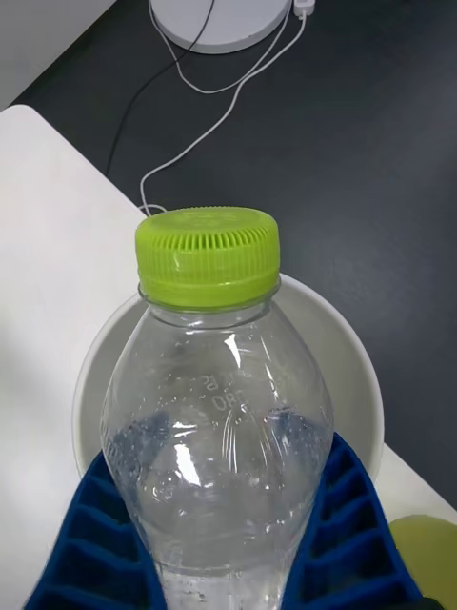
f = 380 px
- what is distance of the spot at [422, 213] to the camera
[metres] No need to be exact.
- ~1.2 m
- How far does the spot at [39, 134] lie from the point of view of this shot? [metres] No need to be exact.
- ~0.6 m
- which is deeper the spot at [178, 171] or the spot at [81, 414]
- the spot at [178, 171]
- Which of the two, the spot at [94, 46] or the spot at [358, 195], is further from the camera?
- the spot at [94, 46]
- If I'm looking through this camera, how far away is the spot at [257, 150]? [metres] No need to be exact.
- ~1.3 m
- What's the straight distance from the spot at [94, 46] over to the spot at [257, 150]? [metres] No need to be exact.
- ~0.9 m
